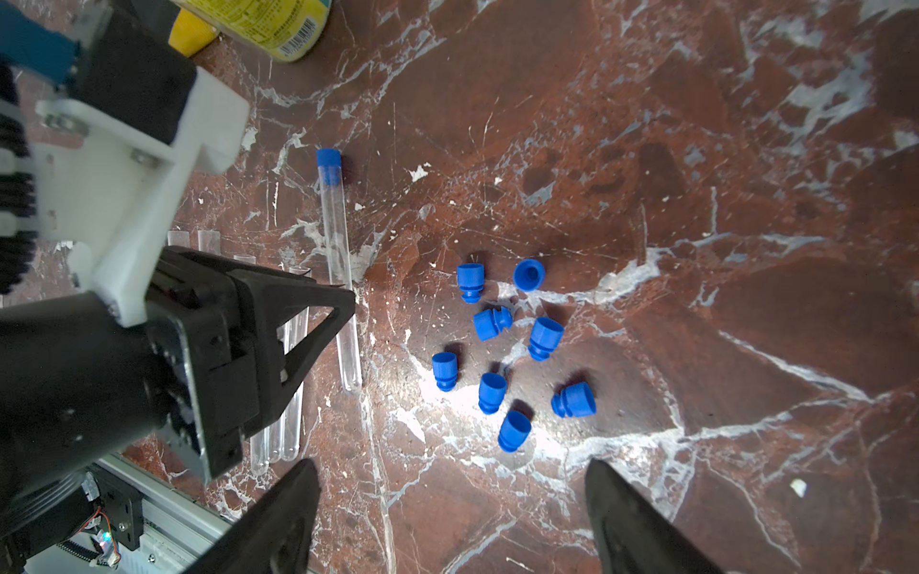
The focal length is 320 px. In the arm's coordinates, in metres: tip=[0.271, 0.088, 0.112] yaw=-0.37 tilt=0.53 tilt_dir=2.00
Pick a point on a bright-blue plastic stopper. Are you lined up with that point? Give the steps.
Bright-blue plastic stopper: pixel (496, 319)
Spot straight below the gripper: (519, 363)
Error right in the image ≈ -0.012 m
Error up in the image ≈ 0.025 m
Image right, in the arm's axes = (cos(yaw), sin(yaw)) = (cos(-0.37), sin(-0.37)) = (0.932, -0.362)
Image up, in the arm's axes = (-sin(yaw), cos(yaw)) = (0.362, 0.932)
Move = error right * image right + error up * image up = -0.012 * (0.932, -0.362) + 0.025 * (0.362, 0.932) = (-0.002, 0.028) m
New position = tip + move = (0.271, 0.088) + (-0.002, 0.028) = (0.269, 0.116) m
Distance to move = sqrt((-0.002)^2 + 0.028^2) = 0.028 m
Lined up (within 0.02 m)? 0.028 >= 0.02, so no
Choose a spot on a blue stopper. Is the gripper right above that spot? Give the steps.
Blue stopper: pixel (572, 403)
Spot straight below the gripper: (519, 363)
Error right in the image ≈ 0.030 m
Error up in the image ≈ -0.012 m
Image right, in the arm's axes = (cos(yaw), sin(yaw)) = (cos(-0.37), sin(-0.37)) = (0.932, -0.362)
Image up, in the arm's axes = (-sin(yaw), cos(yaw)) = (0.362, 0.932)
Move = error right * image right + error up * image up = 0.030 * (0.932, -0.362) + (-0.012) * (0.362, 0.932) = (0.024, -0.022) m
New position = tip + move = (0.271, 0.088) + (0.024, -0.022) = (0.295, 0.066) m
Distance to move = sqrt(0.024^2 + (-0.022)^2) = 0.033 m
Lined up (within 0.02 m)? 0.033 >= 0.02, so no
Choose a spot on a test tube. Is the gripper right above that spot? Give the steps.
Test tube: pixel (330, 158)
Spot straight below the gripper: (519, 363)
Error right in the image ≈ -0.127 m
Error up in the image ≈ 0.118 m
Image right, in the arm's axes = (cos(yaw), sin(yaw)) = (cos(-0.37), sin(-0.37)) = (0.932, -0.362)
Image up, in the arm's axes = (-sin(yaw), cos(yaw)) = (0.362, 0.932)
Move = error right * image right + error up * image up = -0.127 * (0.932, -0.362) + 0.118 * (0.362, 0.932) = (-0.076, 0.156) m
New position = tip + move = (0.271, 0.088) + (-0.076, 0.156) = (0.195, 0.244) m
Distance to move = sqrt((-0.076)^2 + 0.156^2) = 0.174 m
Lined up (within 0.02 m)? 0.174 >= 0.02, so no
